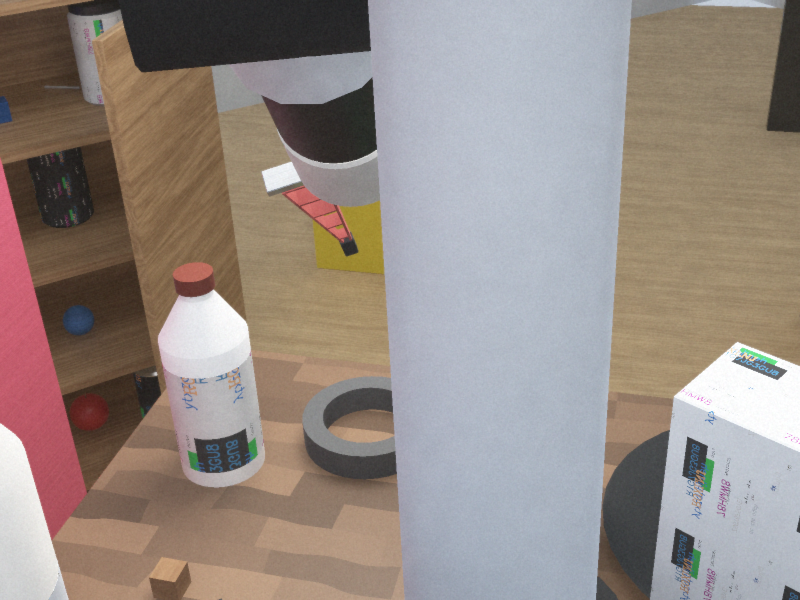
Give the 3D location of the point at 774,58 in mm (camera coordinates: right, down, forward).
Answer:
(1438, -927, 4002)

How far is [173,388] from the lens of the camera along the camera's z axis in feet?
2.645

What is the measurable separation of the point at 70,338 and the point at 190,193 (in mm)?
436

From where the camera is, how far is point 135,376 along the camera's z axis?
5.919ft

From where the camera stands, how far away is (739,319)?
2445mm

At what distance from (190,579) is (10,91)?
44.21 inches

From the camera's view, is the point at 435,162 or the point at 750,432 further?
the point at 750,432

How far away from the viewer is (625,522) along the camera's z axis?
772 mm

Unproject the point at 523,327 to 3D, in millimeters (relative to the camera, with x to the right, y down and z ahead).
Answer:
(40, 9, 337)

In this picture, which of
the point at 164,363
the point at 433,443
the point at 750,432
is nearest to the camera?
the point at 433,443

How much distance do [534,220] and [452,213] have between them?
0.025 m

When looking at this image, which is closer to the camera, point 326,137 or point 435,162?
point 435,162

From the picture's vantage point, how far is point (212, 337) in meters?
0.783

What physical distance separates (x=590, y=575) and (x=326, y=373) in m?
0.580

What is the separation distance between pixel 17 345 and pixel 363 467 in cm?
41.9

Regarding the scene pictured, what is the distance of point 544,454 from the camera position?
0.365 metres

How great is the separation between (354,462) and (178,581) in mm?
172

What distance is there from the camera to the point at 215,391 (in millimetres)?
798

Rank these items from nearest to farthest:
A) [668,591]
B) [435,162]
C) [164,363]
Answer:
1. [435,162]
2. [668,591]
3. [164,363]

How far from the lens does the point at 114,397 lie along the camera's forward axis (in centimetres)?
192.2

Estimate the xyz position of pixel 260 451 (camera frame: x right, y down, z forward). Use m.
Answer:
(-0.115, 0.125, 0.860)

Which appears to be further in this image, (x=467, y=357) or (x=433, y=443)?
(x=433, y=443)

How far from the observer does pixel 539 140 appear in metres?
0.307
